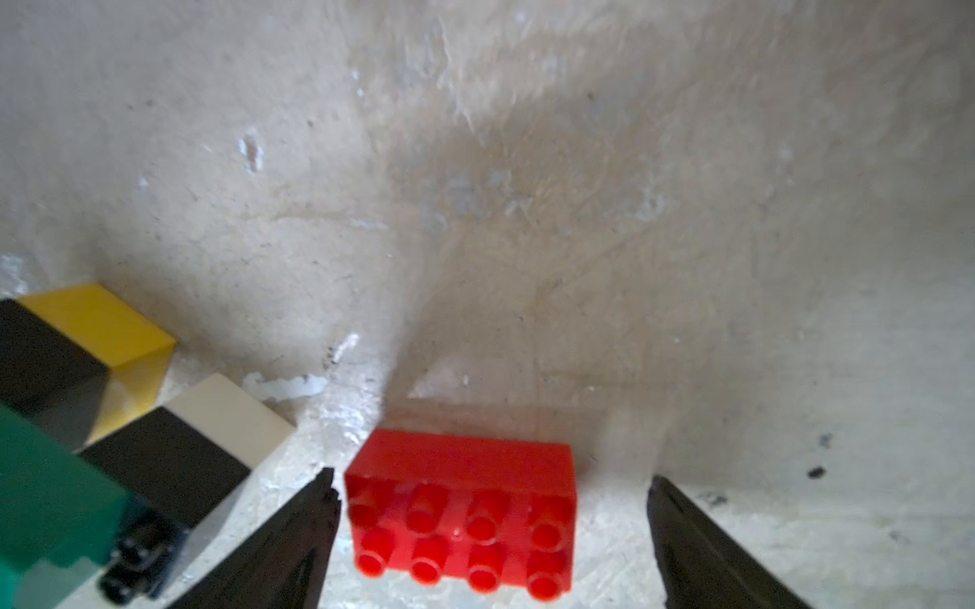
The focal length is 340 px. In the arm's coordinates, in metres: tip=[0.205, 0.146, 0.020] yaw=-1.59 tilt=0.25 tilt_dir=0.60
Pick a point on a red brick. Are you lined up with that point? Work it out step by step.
Red brick: at (463, 501)
Where the gripper would land: (487, 498)
Error right in the image ≈ -0.006 m
Error up in the image ≈ 0.002 m
Image right, in the arm's axes = (cos(yaw), sin(yaw)) = (cos(-1.59), sin(-1.59)) = (-0.019, -1.000)
Image up, in the arm's axes = (-sin(yaw), cos(yaw)) = (1.000, -0.019)
Move = error right · image right + error up · image up = -0.006 · (-0.019, -1.000) + 0.002 · (1.000, -0.019) = (0.002, 0.006) m
Target = tip + move = (0.205, 0.146) + (0.002, 0.006) = (0.207, 0.152) m
Distance to move = √(0.002² + 0.006²) = 0.006 m
Lined up (within 0.02 m)? 0.006 < 0.02, so yes
